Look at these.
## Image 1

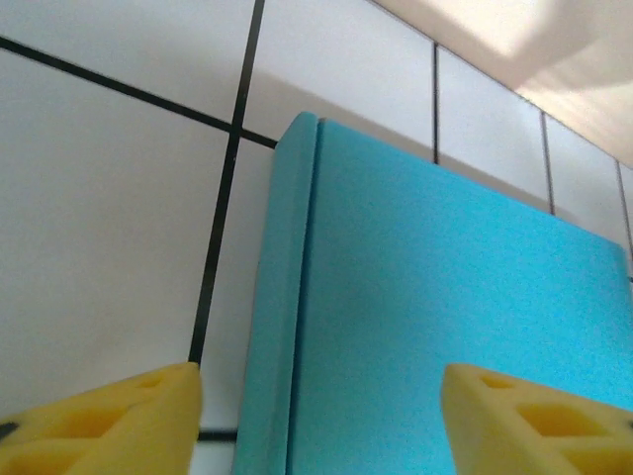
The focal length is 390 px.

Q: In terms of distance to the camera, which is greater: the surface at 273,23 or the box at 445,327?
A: surface at 273,23
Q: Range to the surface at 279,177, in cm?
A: 13.4
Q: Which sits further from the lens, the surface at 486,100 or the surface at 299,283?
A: surface at 486,100
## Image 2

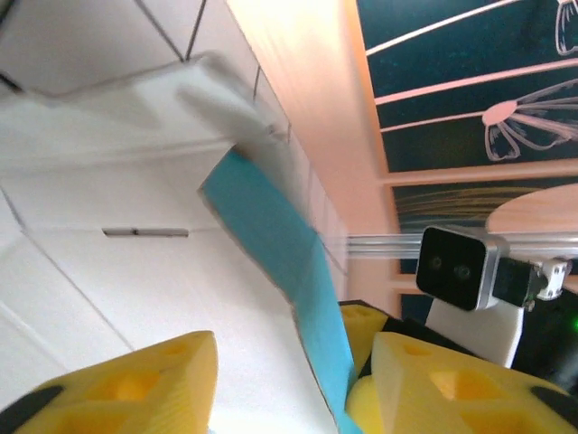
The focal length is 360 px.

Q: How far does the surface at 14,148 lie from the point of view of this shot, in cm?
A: 13.9
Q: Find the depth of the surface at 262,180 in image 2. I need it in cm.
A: 8.9
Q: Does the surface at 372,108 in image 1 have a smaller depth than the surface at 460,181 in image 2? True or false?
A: true
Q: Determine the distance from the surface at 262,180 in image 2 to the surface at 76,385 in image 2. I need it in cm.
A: 5.7
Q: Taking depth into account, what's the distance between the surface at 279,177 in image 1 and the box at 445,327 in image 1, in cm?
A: 7.8
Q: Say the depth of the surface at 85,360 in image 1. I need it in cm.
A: 10.2
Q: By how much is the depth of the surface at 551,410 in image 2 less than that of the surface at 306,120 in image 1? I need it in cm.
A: 6.8
